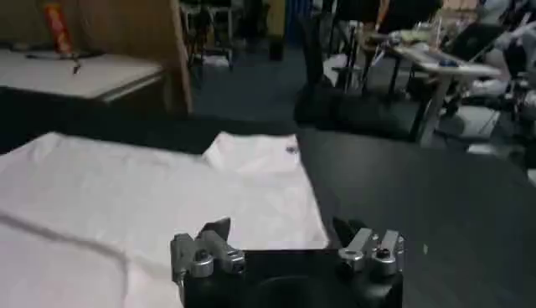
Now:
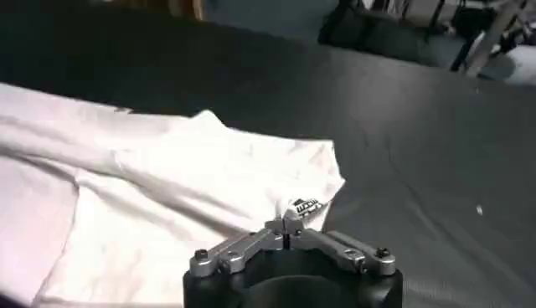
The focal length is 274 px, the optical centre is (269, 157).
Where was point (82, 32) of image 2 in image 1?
[101, 130]
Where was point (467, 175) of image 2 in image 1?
[417, 224]
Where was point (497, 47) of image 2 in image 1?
[444, 110]
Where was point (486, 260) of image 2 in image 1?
[433, 288]
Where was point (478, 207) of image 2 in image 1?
[424, 247]
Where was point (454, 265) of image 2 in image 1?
[411, 294]
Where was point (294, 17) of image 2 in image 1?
[270, 92]
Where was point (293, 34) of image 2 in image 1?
[271, 107]
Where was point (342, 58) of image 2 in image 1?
[315, 137]
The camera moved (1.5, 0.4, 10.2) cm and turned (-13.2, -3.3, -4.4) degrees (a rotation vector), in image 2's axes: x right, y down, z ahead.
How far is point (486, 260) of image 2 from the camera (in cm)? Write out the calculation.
Same point in image 1: (433, 288)
Lens distortion: small
Corrected for the turn = (433, 288) rotated by (13.2, 3.3, 4.4) degrees = (432, 232)
Shift in x = 432 − 486 = -54 px
Pixels from centre = 432 − 269 = 163 px
Depth = (focal length × move right − pixels from centre × move ahead) / shift = (274 × 1.5 − 163 × 10.2) / (-54) = (411 − 1662.6) / (-54) = -1251.6 / (-54) = 23.2 cm
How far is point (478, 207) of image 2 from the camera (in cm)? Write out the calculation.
Same point in image 1: (424, 247)
Lens distortion: small
Corrected for the turn = (424, 247) rotated by (13.2, 3.3, 4.4) degrees = (432, 195)
Shift in x = 432 − 478 = -46 px
Pixels from centre = 432 − 269 = 163 px
Depth = (focal length × move right − pixels from centre × move ahead) / shift = (274 × 1.5 − 163 × 10.2) / (-46) = (411 − 1662.6) / (-46) = -1251.6 / (-46) = 27.2 cm
